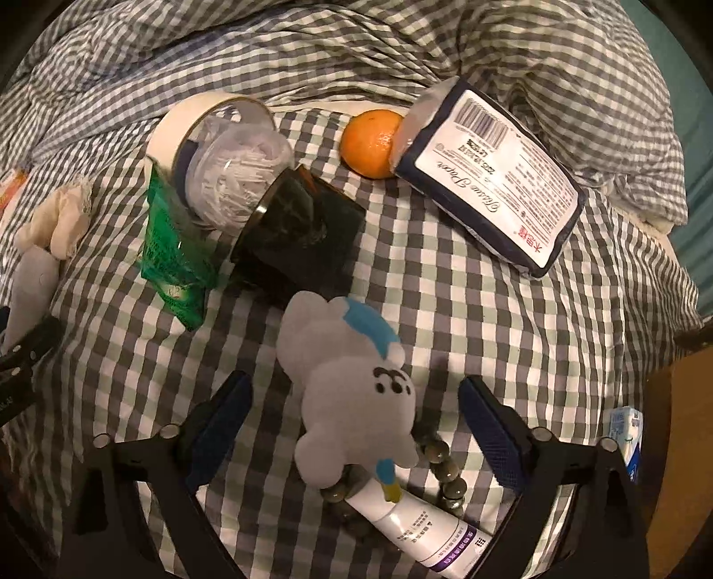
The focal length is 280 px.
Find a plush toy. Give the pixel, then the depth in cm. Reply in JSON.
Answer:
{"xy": [352, 401], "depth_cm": 8.0}

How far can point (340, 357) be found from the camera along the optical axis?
0.283 feet

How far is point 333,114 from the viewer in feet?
0.700

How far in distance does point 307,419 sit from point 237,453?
0.195ft

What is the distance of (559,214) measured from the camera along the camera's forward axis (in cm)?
13.5

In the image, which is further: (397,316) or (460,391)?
(397,316)

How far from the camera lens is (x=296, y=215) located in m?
0.118

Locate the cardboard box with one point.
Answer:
(686, 401)

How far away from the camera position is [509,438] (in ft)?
0.221

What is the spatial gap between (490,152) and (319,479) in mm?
172

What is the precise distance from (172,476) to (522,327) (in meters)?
0.179

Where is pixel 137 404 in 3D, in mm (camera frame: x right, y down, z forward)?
(-119, 57, 105)

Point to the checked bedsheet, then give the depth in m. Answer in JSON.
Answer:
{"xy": [446, 276], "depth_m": 0.155}

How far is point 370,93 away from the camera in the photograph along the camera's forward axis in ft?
0.779

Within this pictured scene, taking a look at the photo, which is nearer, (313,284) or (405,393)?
(405,393)

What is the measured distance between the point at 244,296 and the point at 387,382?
90mm

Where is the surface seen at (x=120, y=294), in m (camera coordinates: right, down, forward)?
(-0.144, -0.002, 0.121)

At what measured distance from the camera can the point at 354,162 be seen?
0.575ft

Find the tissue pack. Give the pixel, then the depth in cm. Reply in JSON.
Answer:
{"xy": [488, 183], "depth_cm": 13.2}

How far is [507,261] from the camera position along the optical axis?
0.153m

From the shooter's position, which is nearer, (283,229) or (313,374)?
(313,374)
